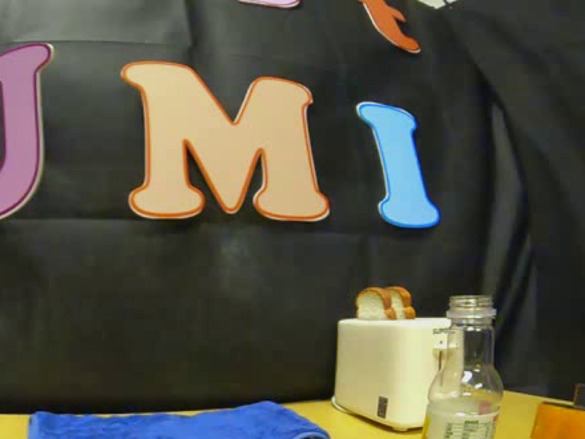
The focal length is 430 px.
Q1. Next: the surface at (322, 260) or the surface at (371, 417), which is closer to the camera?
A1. surface at (371, 417)

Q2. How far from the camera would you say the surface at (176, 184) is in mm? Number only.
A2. 667

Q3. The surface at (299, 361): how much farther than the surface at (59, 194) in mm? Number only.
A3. 120

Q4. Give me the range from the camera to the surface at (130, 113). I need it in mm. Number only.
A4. 672

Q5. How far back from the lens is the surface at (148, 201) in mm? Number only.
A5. 640

